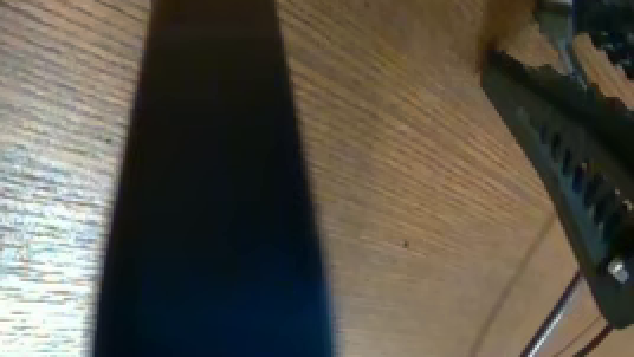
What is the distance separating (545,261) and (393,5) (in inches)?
8.40

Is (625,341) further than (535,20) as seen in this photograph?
Yes

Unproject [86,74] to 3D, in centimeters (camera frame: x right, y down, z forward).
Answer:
(-4.0, -1.8, 13.3)

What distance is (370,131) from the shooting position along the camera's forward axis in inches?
7.99

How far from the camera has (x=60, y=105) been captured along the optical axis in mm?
133

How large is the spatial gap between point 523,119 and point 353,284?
73mm

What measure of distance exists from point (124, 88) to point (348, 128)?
70 mm

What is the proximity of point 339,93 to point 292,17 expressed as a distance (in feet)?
0.10

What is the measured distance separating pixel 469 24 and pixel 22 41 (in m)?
0.12

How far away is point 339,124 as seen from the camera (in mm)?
192

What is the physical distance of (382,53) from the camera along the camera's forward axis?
0.19 metres

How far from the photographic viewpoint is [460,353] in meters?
0.36

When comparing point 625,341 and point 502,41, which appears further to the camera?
point 625,341

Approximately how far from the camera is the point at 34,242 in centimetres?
14.6

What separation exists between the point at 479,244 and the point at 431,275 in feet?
0.08

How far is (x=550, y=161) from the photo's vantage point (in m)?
0.22

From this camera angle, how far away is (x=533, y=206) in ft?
1.02

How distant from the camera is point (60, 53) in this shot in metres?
0.13

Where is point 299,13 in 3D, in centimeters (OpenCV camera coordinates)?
(-0.4, -3.3, 16.0)

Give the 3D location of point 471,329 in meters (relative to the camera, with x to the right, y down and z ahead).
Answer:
(0.069, 0.069, 0.355)
